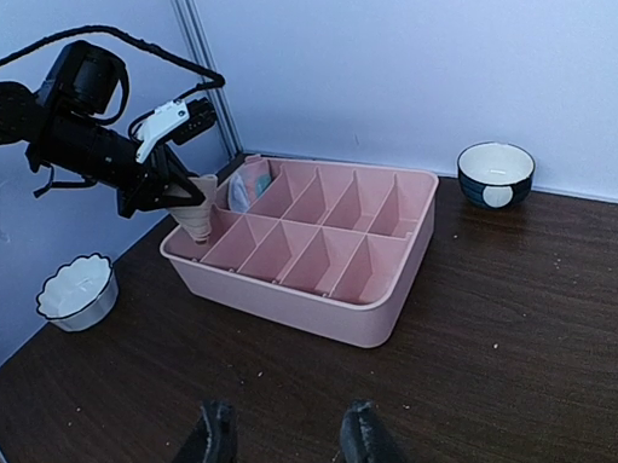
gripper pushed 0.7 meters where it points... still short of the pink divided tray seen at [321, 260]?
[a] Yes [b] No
b

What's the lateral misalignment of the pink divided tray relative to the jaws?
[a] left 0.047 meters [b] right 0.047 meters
b

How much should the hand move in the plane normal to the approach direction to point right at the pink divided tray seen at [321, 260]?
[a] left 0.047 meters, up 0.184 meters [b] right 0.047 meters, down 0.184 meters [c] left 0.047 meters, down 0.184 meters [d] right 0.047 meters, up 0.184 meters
b

